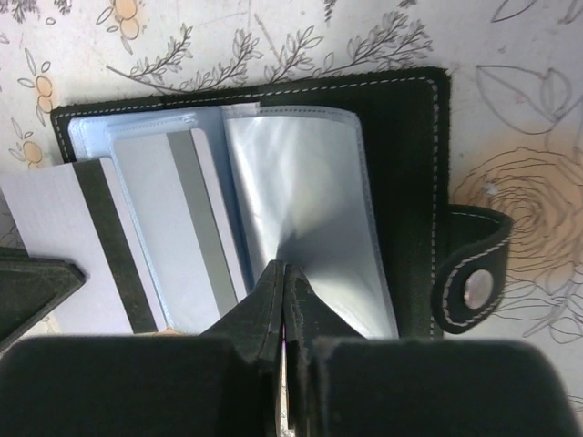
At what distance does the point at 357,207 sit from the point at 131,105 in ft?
0.325

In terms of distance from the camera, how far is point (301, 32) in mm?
123

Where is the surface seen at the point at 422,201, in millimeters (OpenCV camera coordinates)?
(41, -5, 124)

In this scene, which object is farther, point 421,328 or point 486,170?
point 421,328

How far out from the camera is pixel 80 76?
16.4cm

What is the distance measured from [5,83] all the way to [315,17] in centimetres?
15.5

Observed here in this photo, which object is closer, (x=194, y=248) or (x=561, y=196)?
(x=561, y=196)

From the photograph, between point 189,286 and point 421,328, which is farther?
point 189,286

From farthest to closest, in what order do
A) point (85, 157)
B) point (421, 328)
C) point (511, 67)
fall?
1. point (85, 157)
2. point (421, 328)
3. point (511, 67)

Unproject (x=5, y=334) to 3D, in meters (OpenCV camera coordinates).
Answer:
(-0.132, 0.053, 0.177)

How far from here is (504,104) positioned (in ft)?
0.359

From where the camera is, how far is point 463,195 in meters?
0.122

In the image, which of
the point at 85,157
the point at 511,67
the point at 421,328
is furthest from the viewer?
the point at 85,157

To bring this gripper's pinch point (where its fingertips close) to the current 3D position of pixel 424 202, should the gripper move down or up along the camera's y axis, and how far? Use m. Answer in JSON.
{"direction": "up", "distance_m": 0.025}

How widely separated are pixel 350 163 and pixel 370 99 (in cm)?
2.0

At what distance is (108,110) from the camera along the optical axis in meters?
0.161

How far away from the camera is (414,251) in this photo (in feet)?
0.429

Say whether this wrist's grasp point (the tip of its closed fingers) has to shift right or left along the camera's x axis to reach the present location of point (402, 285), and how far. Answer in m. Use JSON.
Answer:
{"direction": "right", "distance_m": 0.041}

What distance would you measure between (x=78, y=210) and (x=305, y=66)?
0.112 meters

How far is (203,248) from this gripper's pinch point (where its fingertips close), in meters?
0.033

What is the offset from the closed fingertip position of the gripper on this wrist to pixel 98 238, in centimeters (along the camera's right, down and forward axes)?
(-8.1, -1.1, 2.1)

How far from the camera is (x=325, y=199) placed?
0.128 metres

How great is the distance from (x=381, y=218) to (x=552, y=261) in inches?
2.06

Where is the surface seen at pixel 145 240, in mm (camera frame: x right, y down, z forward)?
(-61, 9, 163)

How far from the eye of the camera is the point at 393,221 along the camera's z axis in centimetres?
13.0

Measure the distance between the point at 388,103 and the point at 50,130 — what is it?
0.509ft

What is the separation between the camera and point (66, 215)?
0.549 feet
